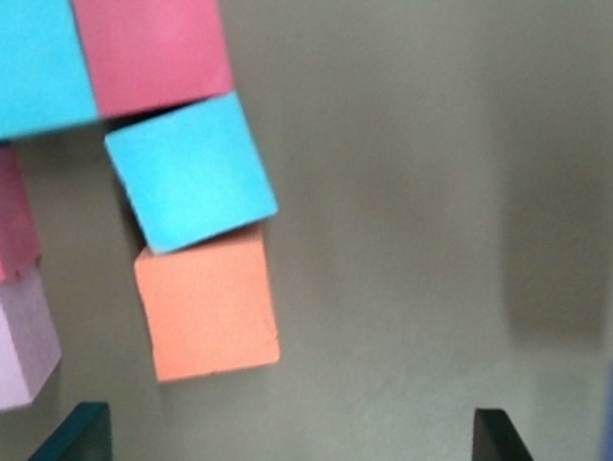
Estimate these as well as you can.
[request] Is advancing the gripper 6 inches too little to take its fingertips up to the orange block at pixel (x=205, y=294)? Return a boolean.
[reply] False
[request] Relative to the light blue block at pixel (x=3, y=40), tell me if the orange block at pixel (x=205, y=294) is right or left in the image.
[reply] Right
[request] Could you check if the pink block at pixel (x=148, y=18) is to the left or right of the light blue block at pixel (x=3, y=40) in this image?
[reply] Right
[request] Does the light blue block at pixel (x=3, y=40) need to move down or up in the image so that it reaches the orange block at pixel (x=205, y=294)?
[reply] Down
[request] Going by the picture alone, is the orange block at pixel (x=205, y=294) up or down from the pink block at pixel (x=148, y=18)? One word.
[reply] Down
